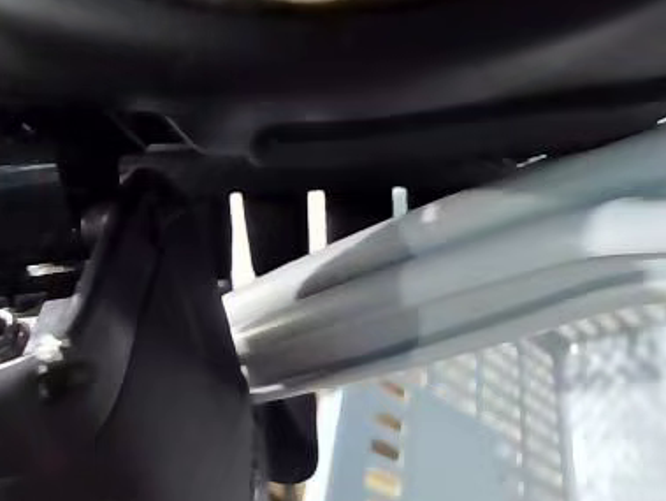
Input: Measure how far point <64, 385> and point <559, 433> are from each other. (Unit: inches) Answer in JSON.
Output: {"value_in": 13.4}
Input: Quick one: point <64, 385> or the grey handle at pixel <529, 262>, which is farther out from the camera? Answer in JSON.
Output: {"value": "grey handle at pixel <529, 262>"}
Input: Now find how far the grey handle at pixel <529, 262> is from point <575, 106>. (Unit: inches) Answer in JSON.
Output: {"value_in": 1.0}
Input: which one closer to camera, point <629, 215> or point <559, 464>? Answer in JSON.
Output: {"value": "point <629, 215>"}
